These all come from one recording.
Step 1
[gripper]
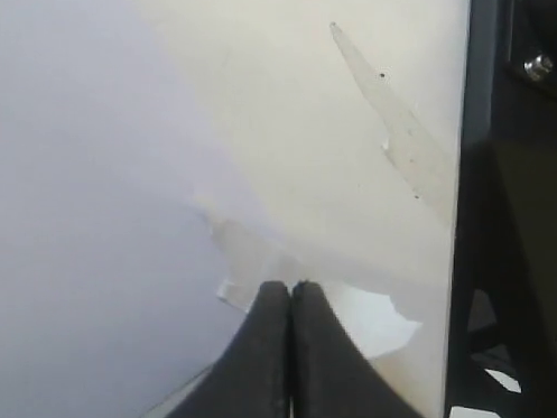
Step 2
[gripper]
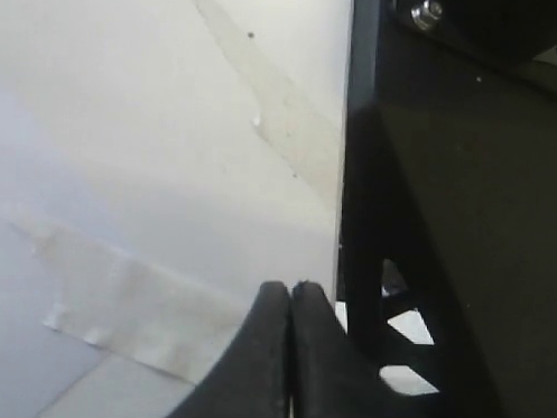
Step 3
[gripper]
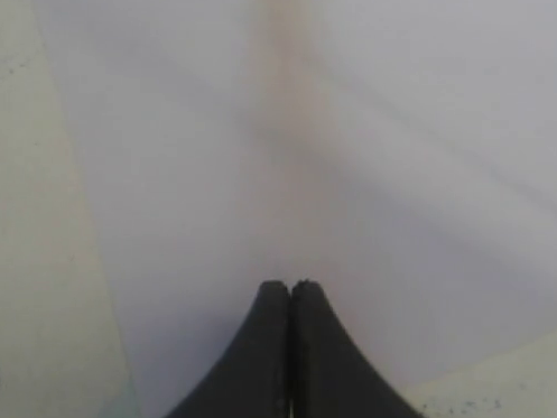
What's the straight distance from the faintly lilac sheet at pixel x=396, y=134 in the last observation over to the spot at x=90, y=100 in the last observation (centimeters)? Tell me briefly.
Best guess: 7.9 centimetres.

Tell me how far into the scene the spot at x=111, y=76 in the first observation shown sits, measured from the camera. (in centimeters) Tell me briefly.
Maybe 13.9 centimetres.

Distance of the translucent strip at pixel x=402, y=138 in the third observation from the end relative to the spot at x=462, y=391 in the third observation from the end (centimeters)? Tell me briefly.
Approximately 7.3 centimetres.

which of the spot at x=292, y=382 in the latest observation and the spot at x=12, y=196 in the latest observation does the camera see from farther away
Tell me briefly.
The spot at x=12, y=196 in the latest observation sits farther back.

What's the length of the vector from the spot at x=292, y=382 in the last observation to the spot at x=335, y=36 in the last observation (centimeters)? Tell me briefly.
Roughly 9.6 centimetres in a straight line.

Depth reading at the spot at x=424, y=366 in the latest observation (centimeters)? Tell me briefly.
It's 13.1 centimetres away.

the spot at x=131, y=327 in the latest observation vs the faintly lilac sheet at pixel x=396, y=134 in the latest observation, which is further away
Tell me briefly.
The faintly lilac sheet at pixel x=396, y=134 in the latest observation, by depth.

